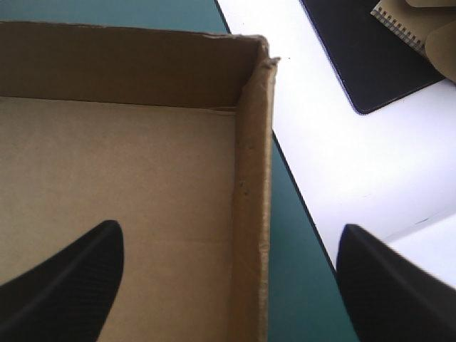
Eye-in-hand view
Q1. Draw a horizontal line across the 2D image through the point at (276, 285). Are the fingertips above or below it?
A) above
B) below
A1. A

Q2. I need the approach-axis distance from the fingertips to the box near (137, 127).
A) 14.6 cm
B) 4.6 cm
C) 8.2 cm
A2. A

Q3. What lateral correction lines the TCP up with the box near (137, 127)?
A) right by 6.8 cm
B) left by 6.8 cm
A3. B

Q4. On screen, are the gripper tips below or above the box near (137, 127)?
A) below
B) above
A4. A

